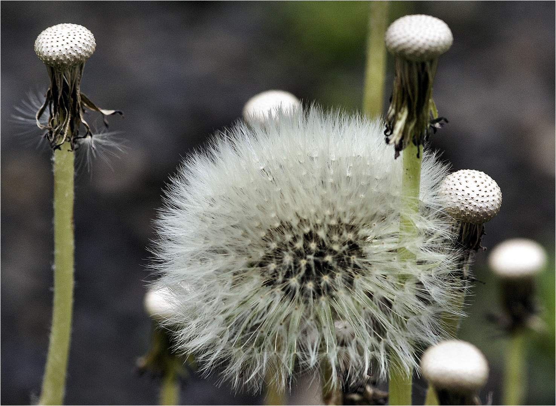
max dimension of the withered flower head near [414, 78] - 0.9 inches
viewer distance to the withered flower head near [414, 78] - 5.6 inches
